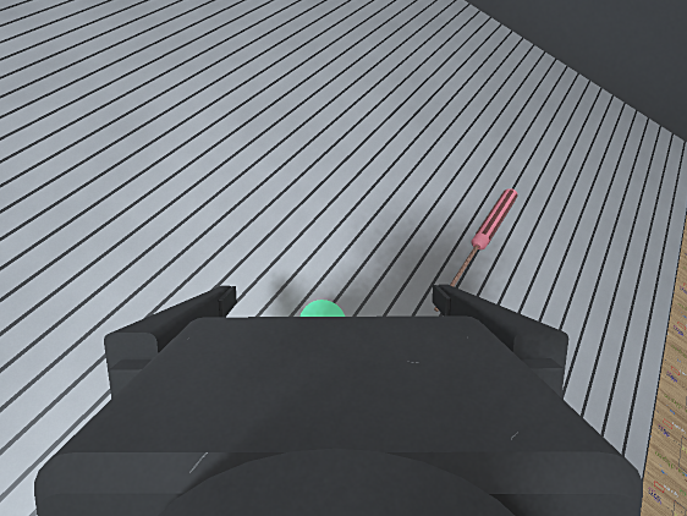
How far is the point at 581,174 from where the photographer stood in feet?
1.169

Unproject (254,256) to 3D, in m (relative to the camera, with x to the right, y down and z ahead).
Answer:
(-0.063, -0.002, 0.235)

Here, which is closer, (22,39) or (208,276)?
(208,276)

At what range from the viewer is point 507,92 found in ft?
1.263

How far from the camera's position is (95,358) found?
0.619 ft

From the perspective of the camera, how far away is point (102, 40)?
0.909 ft

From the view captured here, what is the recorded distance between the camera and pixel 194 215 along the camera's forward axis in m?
0.236

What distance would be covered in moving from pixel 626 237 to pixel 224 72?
16.09 inches

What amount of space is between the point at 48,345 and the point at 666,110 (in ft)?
2.229

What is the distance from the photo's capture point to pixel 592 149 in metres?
0.378

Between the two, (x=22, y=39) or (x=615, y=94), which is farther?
(x=615, y=94)

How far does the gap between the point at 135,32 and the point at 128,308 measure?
10.12 inches

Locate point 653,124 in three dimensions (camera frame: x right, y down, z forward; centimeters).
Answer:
(38.4, -16.7, 42.9)

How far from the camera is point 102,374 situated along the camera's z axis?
0.612 ft

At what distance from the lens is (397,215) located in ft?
0.916

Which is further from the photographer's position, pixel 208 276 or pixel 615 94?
pixel 615 94

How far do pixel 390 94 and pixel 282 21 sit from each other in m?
0.140

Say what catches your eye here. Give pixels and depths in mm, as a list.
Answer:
- screwdriver [489, 228]: 281 mm
